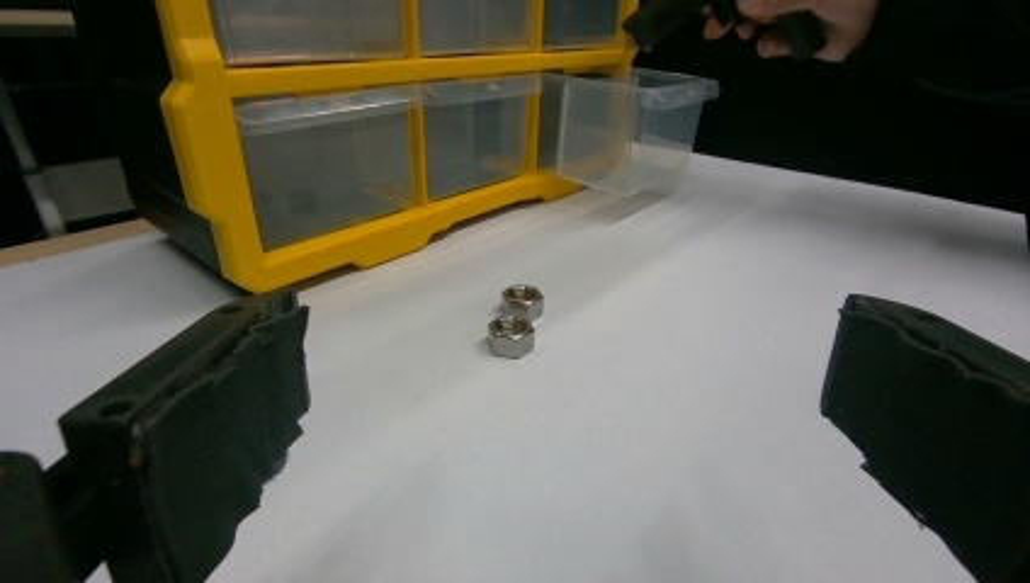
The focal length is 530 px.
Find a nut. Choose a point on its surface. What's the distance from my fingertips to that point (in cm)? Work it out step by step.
Where the fingertips would meet: pixel (560, 326), depth ≈ 11.4 cm
Nut: pixel (513, 334), depth ≈ 25.5 cm
Ahead = object depth − fingertip depth = 25.5 − 11.4 = 14.1 cm
Right of the fingertips ≈ -1.0 cm
Down from the fingertips ≈ 1.3 cm
Straight-line distance = √(ahead² + right² + down²) = √(14.1² + (-1.0)² + 1.3²) = 14.2 cm
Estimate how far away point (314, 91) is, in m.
0.28
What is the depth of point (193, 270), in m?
0.33
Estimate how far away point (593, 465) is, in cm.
19.7
